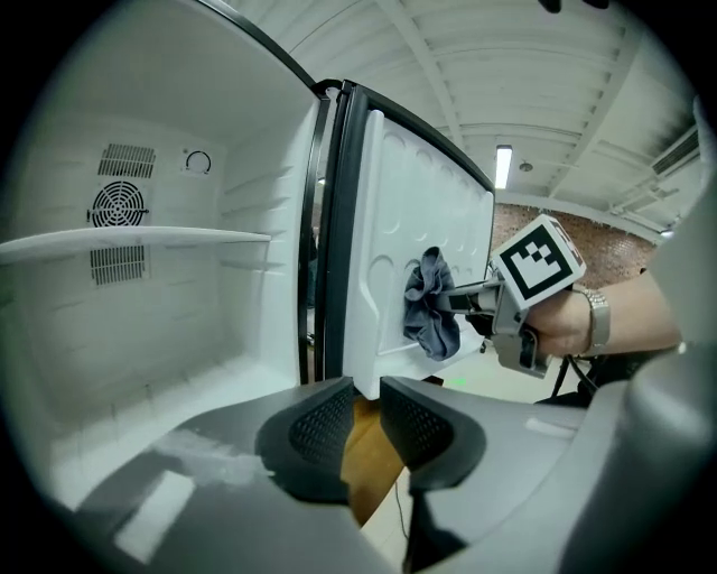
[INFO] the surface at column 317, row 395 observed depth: 3 inches
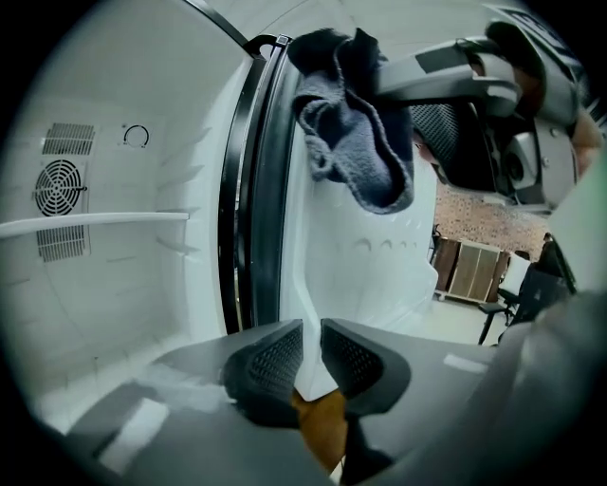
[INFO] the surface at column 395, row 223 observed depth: 8 inches
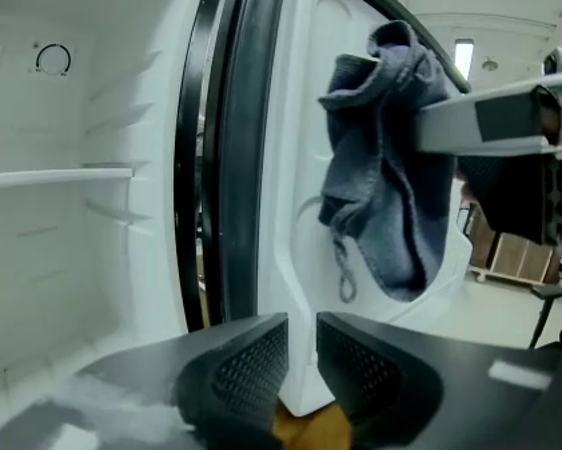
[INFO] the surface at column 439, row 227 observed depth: 5 inches
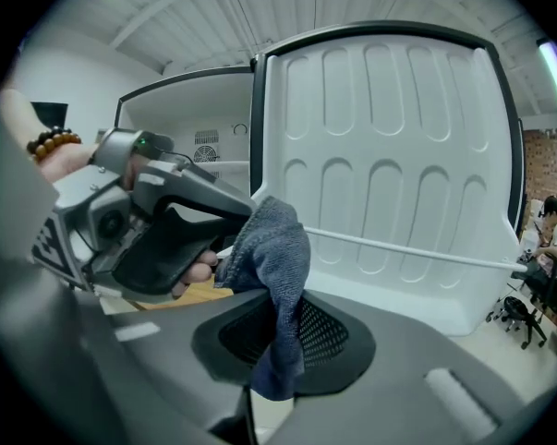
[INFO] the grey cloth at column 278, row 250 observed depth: 4 inches
